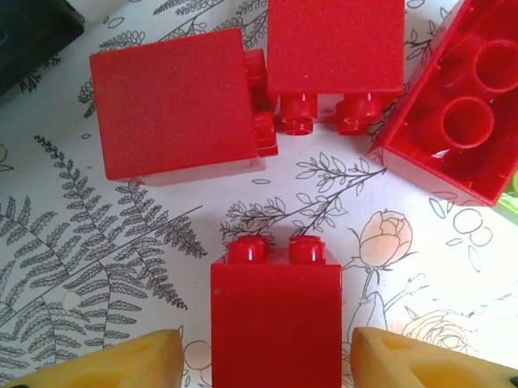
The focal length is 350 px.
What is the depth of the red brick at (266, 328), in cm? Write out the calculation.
Actual span ≈ 3.1 cm
Edge pixels: (210, 328), (342, 328)
Span in the image = 342 − 210 = 132 px
Depth = focal length × actual span / span in the image = 350 × 3.1 / 132 = 8.2 cm
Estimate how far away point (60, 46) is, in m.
0.09
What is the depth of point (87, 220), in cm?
12.0
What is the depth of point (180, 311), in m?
0.12
